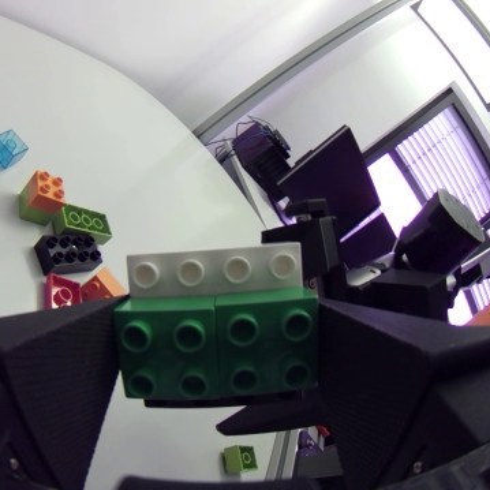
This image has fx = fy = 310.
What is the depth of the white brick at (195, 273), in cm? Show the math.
Physical size ~ 6.4 cm
Endpoints: (129, 278), (302, 265)
Size in pixels = sqrt((302 - 129)**2 + (278 - 265)**2) = 173 px
Distance from the camera = focal length * physical size / size in pixels = 310 * 6.4 / 173 = 11.5 cm
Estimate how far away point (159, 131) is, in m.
0.762
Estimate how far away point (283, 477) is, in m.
0.266
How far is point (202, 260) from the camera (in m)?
0.112
